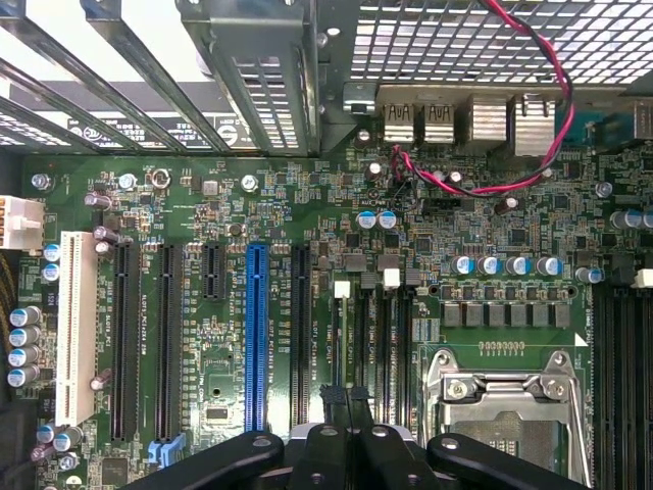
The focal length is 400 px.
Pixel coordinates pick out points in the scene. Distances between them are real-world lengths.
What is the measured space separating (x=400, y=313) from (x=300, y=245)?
0.06 m

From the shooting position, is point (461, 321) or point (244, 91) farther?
point (461, 321)

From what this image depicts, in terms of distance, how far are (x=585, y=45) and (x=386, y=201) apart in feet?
0.31

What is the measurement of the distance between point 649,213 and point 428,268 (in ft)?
0.35

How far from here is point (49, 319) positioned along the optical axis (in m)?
0.19

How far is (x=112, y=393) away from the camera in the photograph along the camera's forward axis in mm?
184

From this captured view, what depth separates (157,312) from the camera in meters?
0.19

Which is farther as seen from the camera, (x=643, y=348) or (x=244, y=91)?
(x=643, y=348)

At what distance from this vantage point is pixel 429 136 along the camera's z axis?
177mm

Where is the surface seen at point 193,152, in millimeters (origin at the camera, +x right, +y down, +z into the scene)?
(-62, -46, 188)

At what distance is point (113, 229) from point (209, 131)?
72 millimetres

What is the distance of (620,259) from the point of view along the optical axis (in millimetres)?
187

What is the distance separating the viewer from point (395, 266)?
0.19 meters

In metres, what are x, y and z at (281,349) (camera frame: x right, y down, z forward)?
(-0.021, 0.047, 0.190)

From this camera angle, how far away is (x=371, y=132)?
190 millimetres

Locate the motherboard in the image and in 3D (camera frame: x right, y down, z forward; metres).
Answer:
(305,214), at (-0.010, -0.017, 0.192)

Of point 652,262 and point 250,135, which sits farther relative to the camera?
point 652,262

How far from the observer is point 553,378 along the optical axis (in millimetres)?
186
